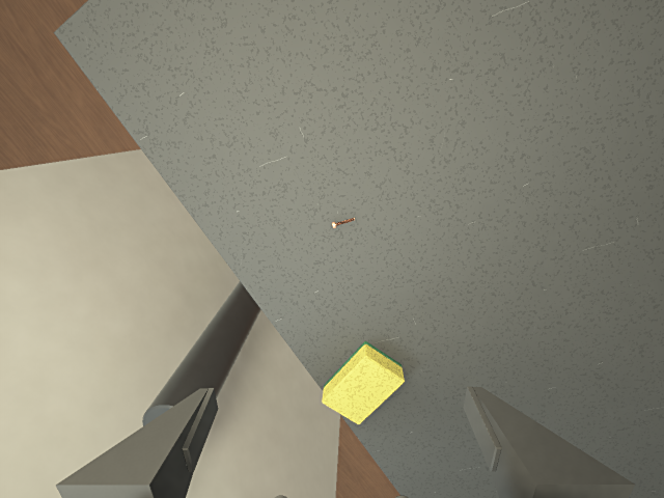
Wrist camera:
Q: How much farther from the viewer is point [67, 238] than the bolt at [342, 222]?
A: Approximately 0.249 meters.
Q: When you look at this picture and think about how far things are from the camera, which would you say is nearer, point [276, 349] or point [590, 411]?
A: Point [590, 411].
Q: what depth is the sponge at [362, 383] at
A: Approximately 0.456 meters.
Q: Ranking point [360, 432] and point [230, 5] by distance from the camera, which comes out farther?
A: Point [360, 432].
